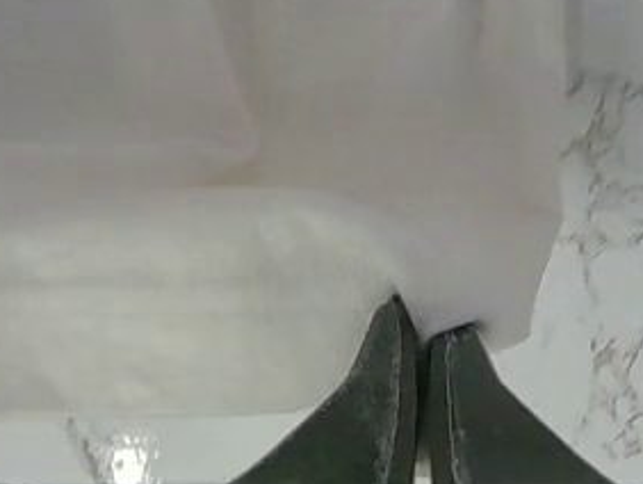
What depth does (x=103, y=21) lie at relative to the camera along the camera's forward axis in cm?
28.5

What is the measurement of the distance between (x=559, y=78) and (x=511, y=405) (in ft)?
0.534

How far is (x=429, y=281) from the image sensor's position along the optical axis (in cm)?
14.0

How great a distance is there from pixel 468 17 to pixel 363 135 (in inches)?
1.85

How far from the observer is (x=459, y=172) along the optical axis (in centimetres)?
25.5

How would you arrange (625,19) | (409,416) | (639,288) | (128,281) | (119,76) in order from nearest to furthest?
1. (409,416)
2. (128,281)
3. (625,19)
4. (639,288)
5. (119,76)

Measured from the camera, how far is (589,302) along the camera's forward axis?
26.4cm

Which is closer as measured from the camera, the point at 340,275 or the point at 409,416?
the point at 409,416

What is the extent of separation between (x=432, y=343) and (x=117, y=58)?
0.193 meters

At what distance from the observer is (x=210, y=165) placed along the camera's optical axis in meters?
0.276

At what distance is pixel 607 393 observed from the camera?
0.272 metres

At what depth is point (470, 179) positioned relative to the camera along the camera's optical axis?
0.831ft

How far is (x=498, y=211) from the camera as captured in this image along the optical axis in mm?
251

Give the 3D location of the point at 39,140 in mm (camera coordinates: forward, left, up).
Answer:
(311, 93, 34)

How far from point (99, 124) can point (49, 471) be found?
0.150m

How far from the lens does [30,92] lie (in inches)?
12.05

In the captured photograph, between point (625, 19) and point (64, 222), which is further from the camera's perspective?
point (625, 19)

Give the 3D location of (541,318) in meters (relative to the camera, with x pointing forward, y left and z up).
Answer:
(0.271, -0.068, -0.024)

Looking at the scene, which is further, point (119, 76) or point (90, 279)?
point (119, 76)

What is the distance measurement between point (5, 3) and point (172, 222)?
16.1cm

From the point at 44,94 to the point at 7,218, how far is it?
0.431 feet

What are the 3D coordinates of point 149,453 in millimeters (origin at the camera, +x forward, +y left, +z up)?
(346, 63, -78)

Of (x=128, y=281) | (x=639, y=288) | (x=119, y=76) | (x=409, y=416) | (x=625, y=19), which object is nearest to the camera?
(x=409, y=416)
